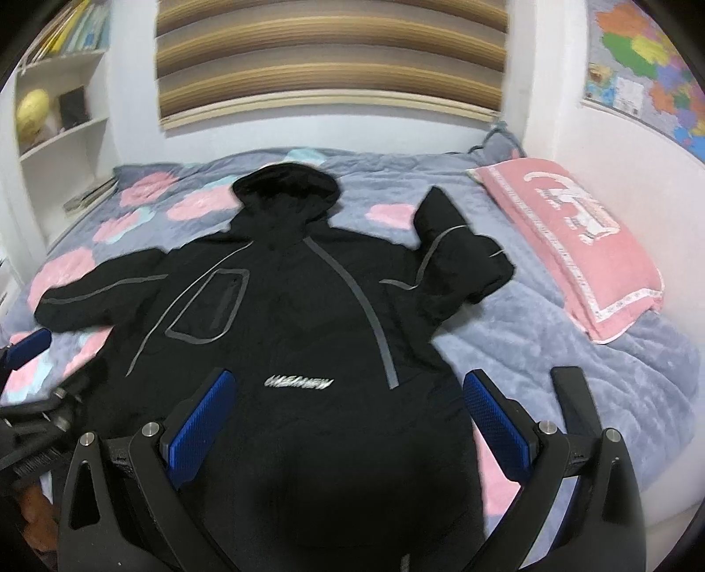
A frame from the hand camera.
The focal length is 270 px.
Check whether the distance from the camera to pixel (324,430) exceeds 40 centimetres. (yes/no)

No

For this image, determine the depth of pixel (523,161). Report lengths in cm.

71.4

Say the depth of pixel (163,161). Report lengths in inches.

35.1

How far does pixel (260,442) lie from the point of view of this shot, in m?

0.238

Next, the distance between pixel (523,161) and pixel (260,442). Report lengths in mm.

1037

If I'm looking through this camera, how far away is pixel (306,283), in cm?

43.9

